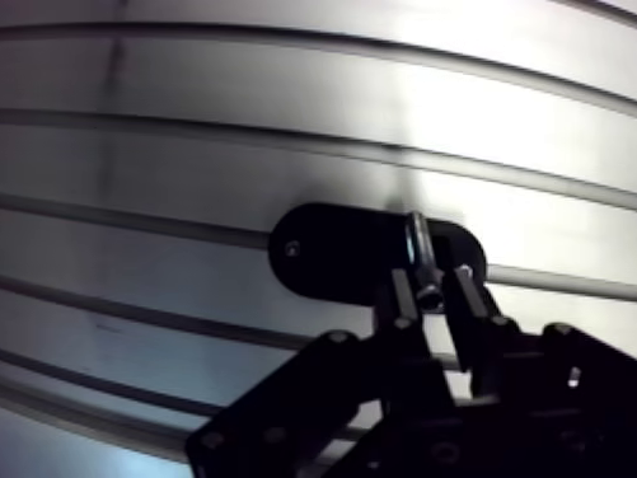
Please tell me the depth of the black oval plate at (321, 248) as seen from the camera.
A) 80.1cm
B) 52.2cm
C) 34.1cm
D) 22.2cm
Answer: D)
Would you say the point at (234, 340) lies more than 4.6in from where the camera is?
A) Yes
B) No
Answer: A)
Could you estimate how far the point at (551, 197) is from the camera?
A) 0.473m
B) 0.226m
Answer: B)
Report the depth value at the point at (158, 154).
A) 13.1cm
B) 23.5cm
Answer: B)
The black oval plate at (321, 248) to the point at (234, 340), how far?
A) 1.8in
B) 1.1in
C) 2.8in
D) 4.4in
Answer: C)
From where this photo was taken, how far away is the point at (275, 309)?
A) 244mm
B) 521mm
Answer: A)
